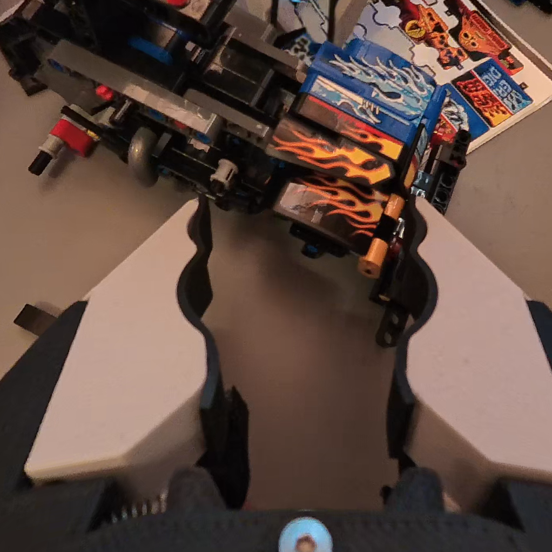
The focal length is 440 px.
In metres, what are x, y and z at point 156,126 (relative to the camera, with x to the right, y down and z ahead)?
(-0.040, -0.052, 0.149)

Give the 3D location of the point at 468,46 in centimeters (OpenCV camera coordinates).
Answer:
(10.2, -12.2, 21.3)

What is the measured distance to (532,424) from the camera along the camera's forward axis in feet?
0.21

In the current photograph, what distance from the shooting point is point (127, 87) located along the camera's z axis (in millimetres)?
134

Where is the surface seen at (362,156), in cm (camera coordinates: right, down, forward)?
(2.6, -3.6, 12.6)

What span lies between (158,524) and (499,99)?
231 mm

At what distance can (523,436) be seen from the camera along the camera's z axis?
0.06 meters

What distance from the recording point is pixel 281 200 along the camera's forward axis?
5.16 inches

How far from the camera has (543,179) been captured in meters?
0.20

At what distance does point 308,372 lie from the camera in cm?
17.2

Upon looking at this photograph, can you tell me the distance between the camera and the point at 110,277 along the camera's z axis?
0.10m

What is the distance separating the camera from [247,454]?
16.4 cm

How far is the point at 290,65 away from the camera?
0.14 metres
